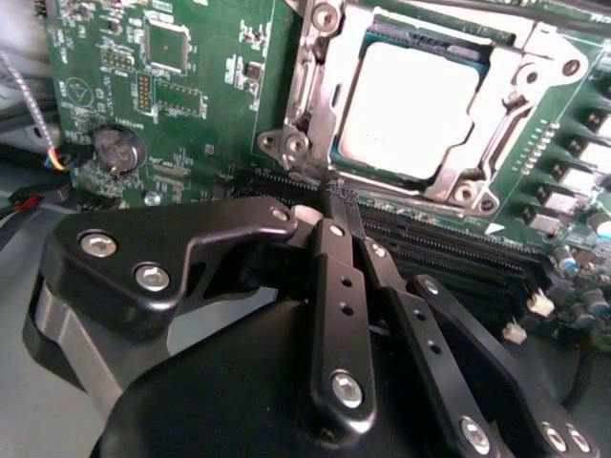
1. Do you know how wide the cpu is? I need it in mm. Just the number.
44
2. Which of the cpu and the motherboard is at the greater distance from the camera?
motherboard
